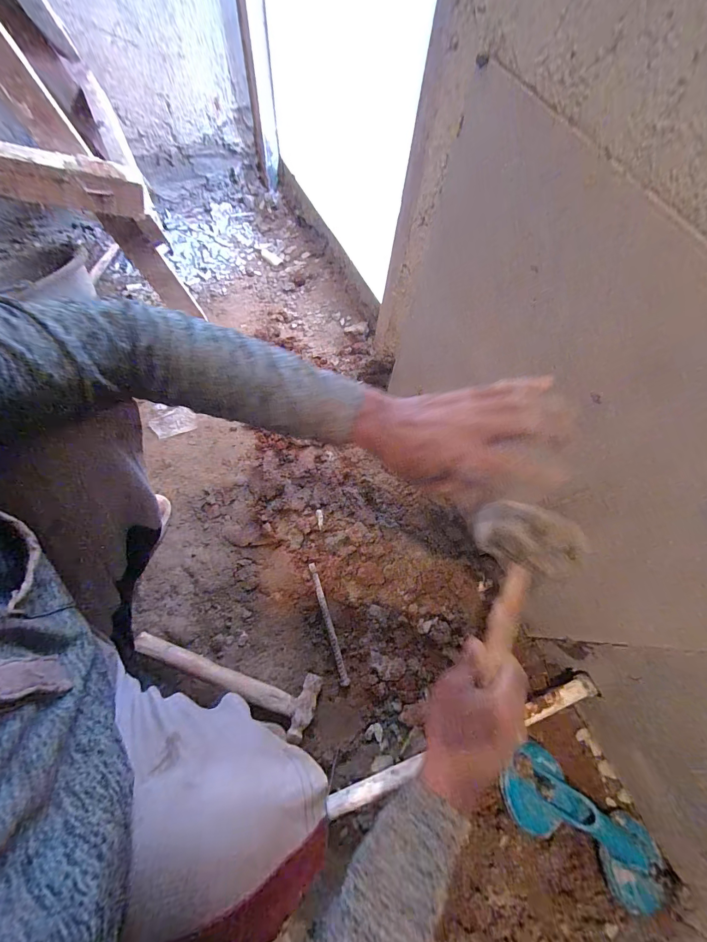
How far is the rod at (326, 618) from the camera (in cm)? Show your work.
Edges: (312, 562), (346, 688)
Real size ≈ 23.7 cm
Size in pixels = √((346 - 312)² + (688 - 562)²) = 131 px
Focal length ≈ 360 px
Depth = focal length · real size / size in pixels = 360 · 23.7 / 131 = 65.1 cm
